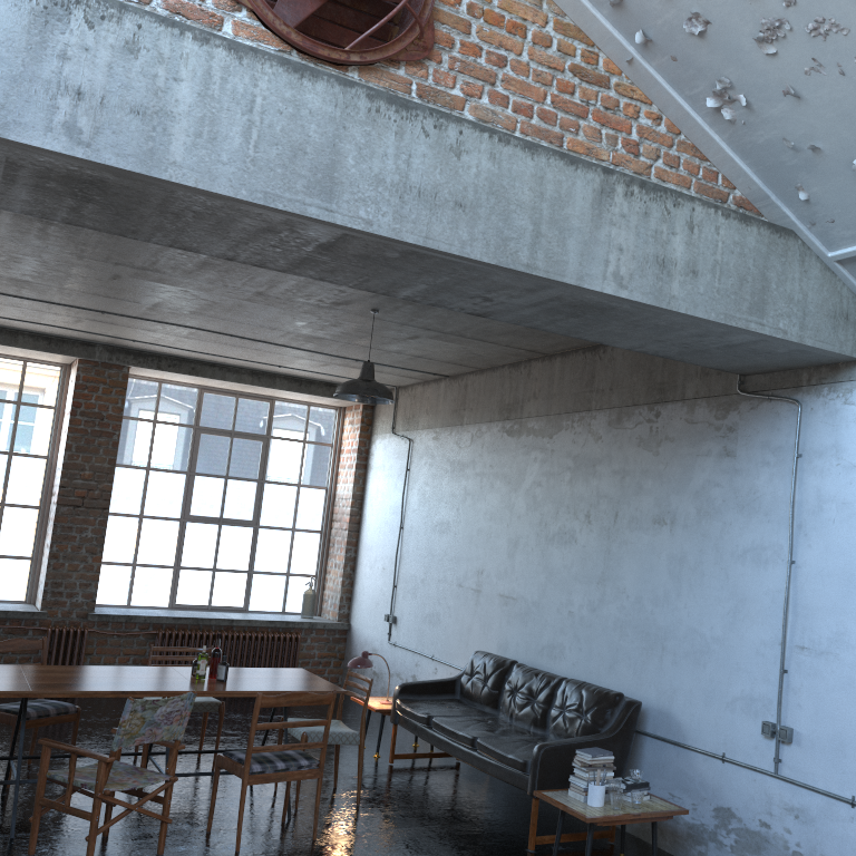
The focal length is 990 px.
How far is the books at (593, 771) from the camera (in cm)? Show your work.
Opposite edges: (574, 771), (614, 770)
True size ≈ 27.0 cm
Size in pixels = √((614 - 574)² + (771 - 770)²) = 40 px
Distance from the camera = focal length × true size / size in pixels = 990 × 27.0 / 40 = 668.2 cm
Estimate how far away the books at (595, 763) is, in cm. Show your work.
Opposite edges: (573, 761), (613, 764)
True size ≈ 27.4 cm
Size in pixels = √((613 - 573)² + (764 - 761)²) = 40 px
Distance from the camera = focal length × true size / size in pixels = 990 × 27.4 / 40 = 678.1 cm
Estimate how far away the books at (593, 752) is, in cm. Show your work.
Opposite edges: (576, 753), (613, 753)
True size ≈ 24.3 cm
Size in pixels = 613 - 576 = 37 px
Distance from the camera = focal length × true size / size in pixels = 990 × 24.3 / 37 = 650.2 cm
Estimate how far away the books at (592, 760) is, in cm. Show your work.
Opposite edges: (574, 757), (613, 761)
True size ≈ 26.5 cm
Size in pixels = √((613 - 574)² + (761 - 757)²) = 39 px
Distance from the camera = focal length × true size / size in pixels = 990 × 26.5 / 39 = 672.7 cm
